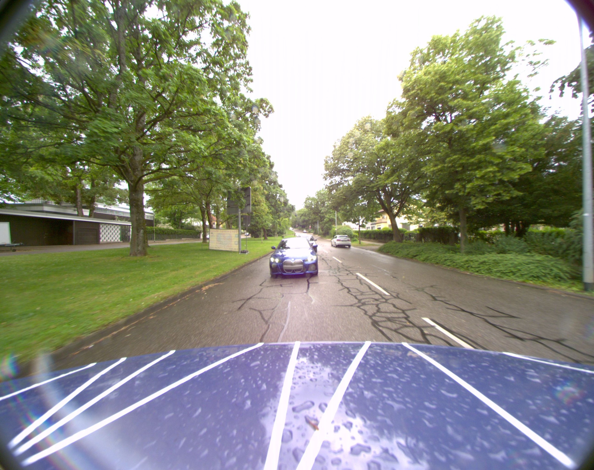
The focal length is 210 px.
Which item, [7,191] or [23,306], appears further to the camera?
[7,191]

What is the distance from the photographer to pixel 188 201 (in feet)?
78.1

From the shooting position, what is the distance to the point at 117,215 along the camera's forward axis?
1469 inches

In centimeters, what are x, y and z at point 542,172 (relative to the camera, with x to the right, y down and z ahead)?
(1472, -389, 1256)

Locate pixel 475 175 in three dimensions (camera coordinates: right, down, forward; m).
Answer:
(6.79, -2.37, 7.98)

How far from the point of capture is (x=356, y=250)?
20.0m

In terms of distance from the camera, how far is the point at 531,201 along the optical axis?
10.6 meters

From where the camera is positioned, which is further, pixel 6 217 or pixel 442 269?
pixel 6 217

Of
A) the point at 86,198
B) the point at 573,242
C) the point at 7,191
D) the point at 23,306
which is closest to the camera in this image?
the point at 23,306

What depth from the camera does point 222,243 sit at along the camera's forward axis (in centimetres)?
1721

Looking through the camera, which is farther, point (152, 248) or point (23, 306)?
point (152, 248)

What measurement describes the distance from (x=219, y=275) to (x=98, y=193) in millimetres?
30507

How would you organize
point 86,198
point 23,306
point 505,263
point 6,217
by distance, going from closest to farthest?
1. point 23,306
2. point 505,263
3. point 6,217
4. point 86,198

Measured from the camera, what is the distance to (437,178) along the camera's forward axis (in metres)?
10.1

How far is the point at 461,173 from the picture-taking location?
924 centimetres

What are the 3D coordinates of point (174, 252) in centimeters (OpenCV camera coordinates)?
(-912, 114, 1541)

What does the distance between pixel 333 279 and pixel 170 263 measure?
27.2ft

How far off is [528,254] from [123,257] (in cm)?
1964

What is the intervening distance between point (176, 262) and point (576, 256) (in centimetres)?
1524

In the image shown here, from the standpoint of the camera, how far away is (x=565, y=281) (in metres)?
6.33

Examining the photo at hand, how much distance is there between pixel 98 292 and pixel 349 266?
9499 millimetres

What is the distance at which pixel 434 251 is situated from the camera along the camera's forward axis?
38.2ft

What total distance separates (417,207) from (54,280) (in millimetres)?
25572
